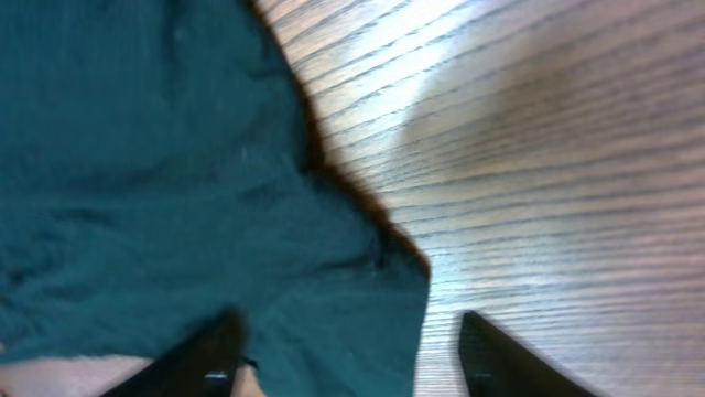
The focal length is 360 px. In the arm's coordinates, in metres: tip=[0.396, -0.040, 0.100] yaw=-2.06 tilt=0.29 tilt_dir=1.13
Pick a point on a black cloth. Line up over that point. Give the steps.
Black cloth: pixel (174, 222)
Going straight down, the gripper lands at: (408, 180)
Offset right in the picture ≈ -0.163 m
Offset up in the picture ≈ -0.054 m
Picture right, in the arm's axes = (cos(yaw), sin(yaw)) = (cos(-2.06), sin(-2.06)) = (-0.470, -0.883)
Picture up, in the arm's axes = (-sin(yaw), cos(yaw)) = (0.883, -0.470)
Move = offset right × picture right + offset up × picture up = -0.163 × (-0.470, -0.883) + (-0.054) × (0.883, -0.470) = (0.029, 0.169) m
Goal = tip + move = (0.396, -0.040) + (0.029, 0.169) = (0.425, 0.129) m
Length of the move = √(0.029² + 0.169²) = 0.171 m
Lined up to begin with (within 0.02 m)? 0.171 ≥ 0.02, so no
